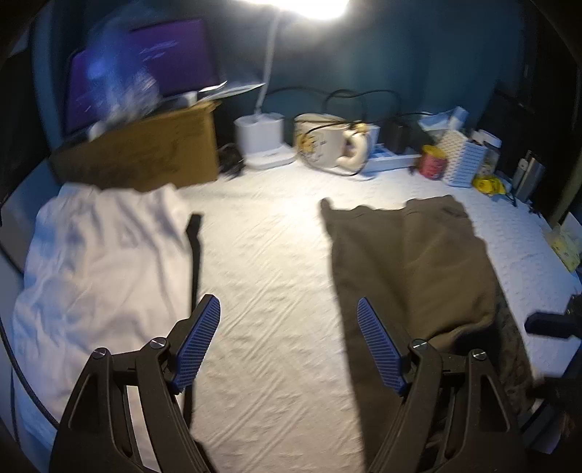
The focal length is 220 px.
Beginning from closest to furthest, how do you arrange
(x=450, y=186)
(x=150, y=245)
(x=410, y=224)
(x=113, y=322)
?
(x=113, y=322), (x=150, y=245), (x=410, y=224), (x=450, y=186)

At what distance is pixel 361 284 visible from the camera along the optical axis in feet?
0.719

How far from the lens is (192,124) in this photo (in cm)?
24.9

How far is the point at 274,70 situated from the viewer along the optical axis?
12.26 inches

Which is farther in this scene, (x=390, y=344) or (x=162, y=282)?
(x=162, y=282)

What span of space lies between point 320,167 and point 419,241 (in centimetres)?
22.7

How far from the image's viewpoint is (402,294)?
21.2 centimetres

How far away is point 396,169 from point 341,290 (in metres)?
0.330

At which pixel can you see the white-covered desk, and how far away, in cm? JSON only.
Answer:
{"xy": [269, 262], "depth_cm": 24.0}

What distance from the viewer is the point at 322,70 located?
318mm

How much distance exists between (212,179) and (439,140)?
0.482 metres

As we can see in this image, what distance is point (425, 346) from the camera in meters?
0.068

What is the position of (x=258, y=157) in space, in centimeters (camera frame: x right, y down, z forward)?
(-5.5, -14.7, 37.5)

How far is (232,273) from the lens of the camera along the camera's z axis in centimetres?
22.6

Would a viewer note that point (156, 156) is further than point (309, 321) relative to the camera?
Yes

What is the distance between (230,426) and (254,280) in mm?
145

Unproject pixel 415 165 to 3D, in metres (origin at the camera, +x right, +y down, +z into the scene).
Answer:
(0.284, -0.169, 0.423)

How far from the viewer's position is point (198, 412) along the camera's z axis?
0.131 m
